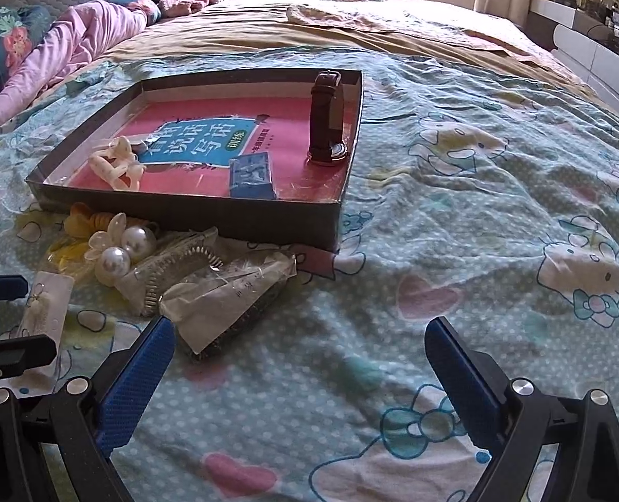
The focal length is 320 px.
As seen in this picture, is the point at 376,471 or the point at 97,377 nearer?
the point at 97,377

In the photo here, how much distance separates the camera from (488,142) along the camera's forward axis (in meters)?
0.260

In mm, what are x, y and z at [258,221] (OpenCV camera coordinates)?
(-30, -17, 183)

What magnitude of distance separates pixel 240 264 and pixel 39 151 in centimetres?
41.1

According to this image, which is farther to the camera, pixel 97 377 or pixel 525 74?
pixel 525 74

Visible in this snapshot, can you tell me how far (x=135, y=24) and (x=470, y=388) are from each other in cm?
149.3

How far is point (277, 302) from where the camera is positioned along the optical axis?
0.553ft

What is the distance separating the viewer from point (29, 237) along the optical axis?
207 millimetres

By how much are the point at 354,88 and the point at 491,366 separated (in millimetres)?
319

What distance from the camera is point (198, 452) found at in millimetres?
114

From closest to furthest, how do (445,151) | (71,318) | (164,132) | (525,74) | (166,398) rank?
(166,398) < (71,318) < (445,151) < (164,132) < (525,74)

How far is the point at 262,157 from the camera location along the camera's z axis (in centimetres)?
21.9

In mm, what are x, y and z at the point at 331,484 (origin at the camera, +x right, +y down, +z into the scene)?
(10, 100, 107)

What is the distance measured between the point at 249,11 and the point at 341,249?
119.9cm

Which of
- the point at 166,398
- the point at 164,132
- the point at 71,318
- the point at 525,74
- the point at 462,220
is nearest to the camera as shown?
the point at 166,398

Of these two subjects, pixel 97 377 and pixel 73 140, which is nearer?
pixel 97 377

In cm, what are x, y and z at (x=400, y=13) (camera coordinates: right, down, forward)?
(31.6, -79.2, 80.6)

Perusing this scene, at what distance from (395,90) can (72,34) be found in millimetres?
1044

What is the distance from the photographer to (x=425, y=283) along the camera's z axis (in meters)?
0.173

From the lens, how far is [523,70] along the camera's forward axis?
453mm

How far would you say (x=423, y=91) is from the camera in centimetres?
34.7

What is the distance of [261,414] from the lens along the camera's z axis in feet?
0.424

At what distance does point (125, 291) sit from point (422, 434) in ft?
0.568
